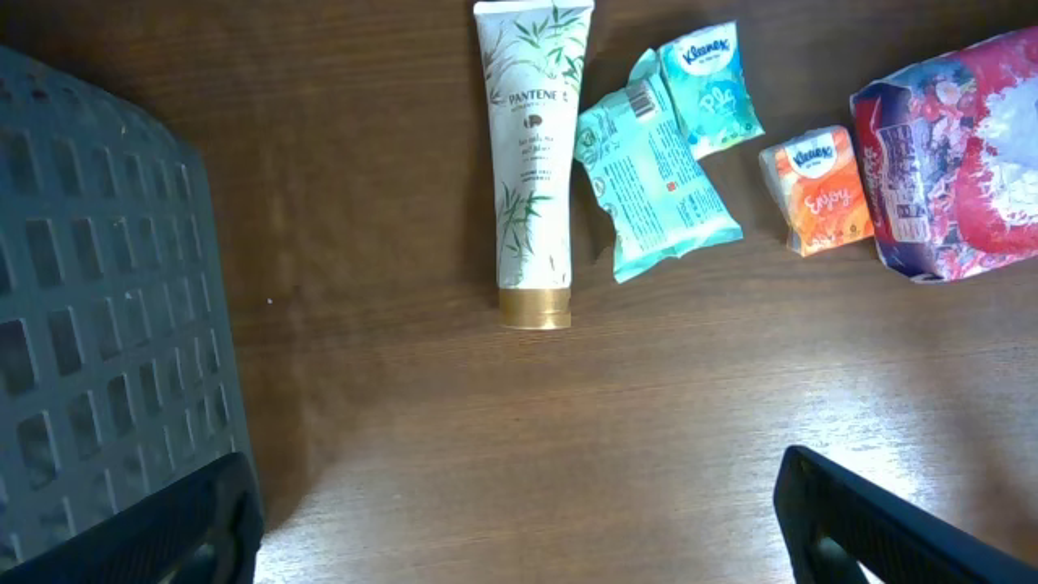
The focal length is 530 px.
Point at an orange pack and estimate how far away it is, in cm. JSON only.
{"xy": [808, 164], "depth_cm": 33.7}
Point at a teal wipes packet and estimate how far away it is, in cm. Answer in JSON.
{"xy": [657, 197], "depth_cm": 32.8}
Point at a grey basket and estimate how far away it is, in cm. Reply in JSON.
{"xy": [120, 395], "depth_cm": 24.2}
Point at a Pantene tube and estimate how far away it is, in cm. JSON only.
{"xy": [531, 30], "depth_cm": 32.9}
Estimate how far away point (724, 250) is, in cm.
37.4
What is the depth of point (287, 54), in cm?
35.2
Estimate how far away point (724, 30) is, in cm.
31.9
